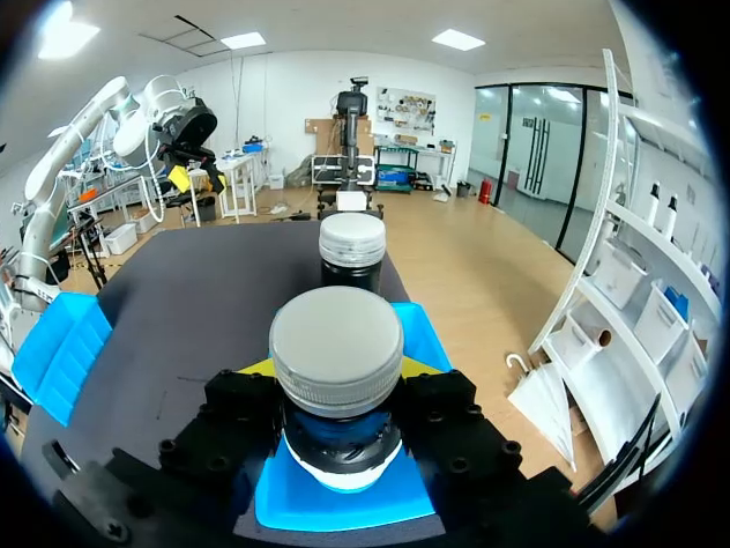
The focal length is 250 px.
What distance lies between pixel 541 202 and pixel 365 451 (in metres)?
3.806

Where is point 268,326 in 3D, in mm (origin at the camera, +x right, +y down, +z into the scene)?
(-139, 78, 331)

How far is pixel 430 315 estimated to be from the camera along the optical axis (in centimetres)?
150.5

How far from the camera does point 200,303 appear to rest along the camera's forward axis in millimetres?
349

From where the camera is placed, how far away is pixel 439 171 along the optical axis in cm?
417.4

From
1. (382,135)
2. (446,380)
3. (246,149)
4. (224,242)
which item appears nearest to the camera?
(446,380)

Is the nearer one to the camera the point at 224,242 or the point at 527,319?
the point at 224,242

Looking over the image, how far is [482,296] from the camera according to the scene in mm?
1681

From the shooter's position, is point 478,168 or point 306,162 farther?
point 478,168

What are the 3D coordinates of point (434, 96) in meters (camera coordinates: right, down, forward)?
(1.296, -3.129, 3.376)

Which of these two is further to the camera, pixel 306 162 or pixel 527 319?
pixel 306 162

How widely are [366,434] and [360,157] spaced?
11.496 feet

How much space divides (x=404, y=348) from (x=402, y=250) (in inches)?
75.30

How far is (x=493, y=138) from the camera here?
334.9 centimetres

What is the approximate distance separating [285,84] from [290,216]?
8.057 ft

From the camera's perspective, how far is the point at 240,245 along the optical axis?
0.522 meters

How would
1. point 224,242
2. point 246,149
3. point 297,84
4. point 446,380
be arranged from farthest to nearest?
point 297,84
point 246,149
point 224,242
point 446,380

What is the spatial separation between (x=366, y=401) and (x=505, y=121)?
4497 millimetres

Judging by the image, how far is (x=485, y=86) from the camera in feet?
9.934

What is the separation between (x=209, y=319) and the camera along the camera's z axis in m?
0.323

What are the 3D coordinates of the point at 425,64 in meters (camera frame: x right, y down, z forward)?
(1.129, -3.628, 2.983)

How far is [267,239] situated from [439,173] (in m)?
4.376

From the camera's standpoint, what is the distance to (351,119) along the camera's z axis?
1987mm
